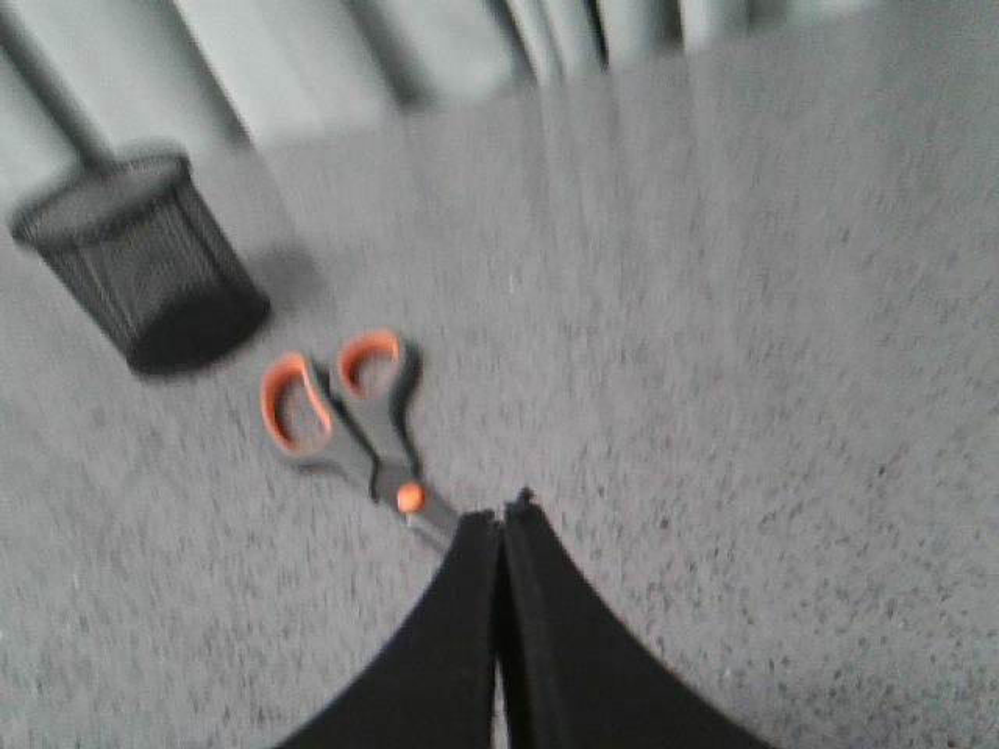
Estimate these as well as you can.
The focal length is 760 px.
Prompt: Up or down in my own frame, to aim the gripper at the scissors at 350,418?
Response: down

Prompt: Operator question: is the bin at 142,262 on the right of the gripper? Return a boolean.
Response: false

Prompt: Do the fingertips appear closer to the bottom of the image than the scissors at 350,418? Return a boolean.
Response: true

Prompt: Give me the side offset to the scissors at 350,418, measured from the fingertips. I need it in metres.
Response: left 0.066 metres

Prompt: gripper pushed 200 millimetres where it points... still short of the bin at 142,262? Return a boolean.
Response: true

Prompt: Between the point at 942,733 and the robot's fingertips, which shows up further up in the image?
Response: the robot's fingertips

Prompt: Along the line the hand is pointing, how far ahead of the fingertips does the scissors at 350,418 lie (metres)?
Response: 0.207 metres

